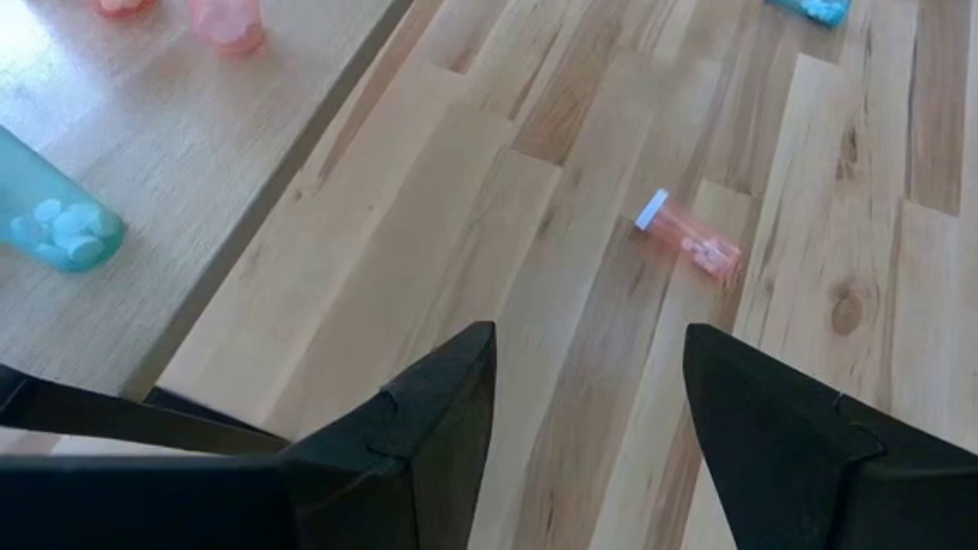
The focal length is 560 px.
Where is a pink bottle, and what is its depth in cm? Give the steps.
Position in the image: (666, 217)
Edge pixels: (646, 204), (734, 272)
Size in the image = √((734 - 646)² + (272 - 204)²) = 111 px
Physical size ≈ 6.9 cm
Depth = focal length · physical size / size in the image = 560 · 6.9 / 111 = 34.8 cm
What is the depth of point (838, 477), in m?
0.061
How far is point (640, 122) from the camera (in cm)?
38.2
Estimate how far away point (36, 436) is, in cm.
26.5
